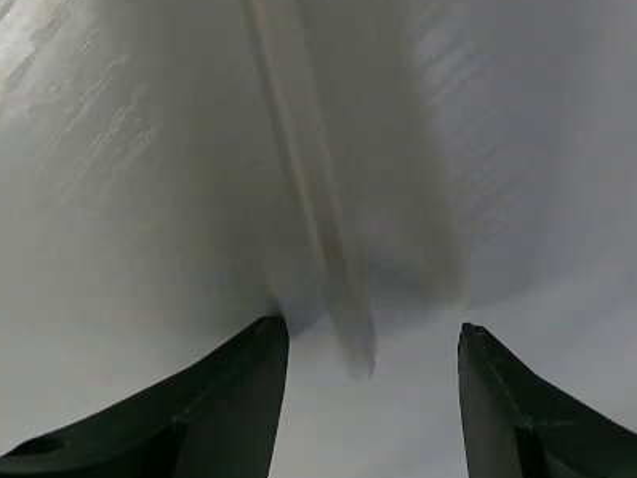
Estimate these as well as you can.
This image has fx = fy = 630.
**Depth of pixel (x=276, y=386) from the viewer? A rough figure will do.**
From the look of it, pixel (x=276, y=386) is 0.14 m from the camera.

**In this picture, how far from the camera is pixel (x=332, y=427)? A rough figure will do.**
The image puts pixel (x=332, y=427) at a depth of 0.18 m.

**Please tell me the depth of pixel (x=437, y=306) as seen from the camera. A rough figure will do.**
Seen from the camera, pixel (x=437, y=306) lies at a depth of 0.16 m.

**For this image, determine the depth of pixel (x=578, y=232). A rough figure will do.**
Pixel (x=578, y=232) is at a depth of 0.15 m.

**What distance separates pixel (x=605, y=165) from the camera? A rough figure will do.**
The distance between the lens and pixel (x=605, y=165) is 0.13 m.

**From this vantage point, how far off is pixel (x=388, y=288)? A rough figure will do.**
Measured from the camera, pixel (x=388, y=288) is 0.15 m away.

